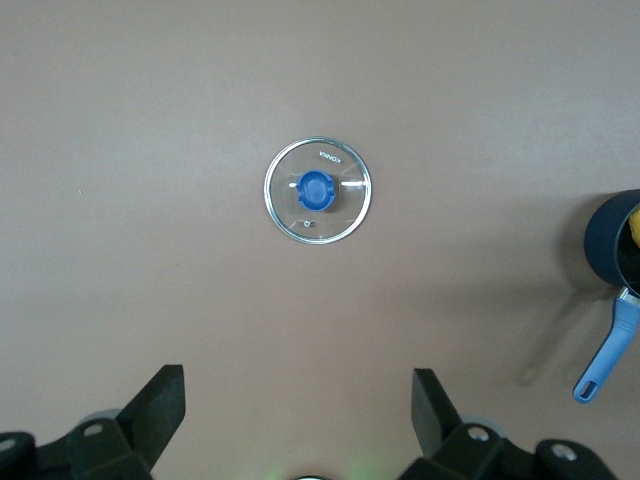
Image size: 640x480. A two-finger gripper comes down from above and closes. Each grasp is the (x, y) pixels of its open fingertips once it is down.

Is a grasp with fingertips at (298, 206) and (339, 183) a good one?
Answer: Yes

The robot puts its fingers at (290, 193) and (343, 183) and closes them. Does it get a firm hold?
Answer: Yes

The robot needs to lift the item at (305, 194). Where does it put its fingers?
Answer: [[316, 164], [317, 216]]

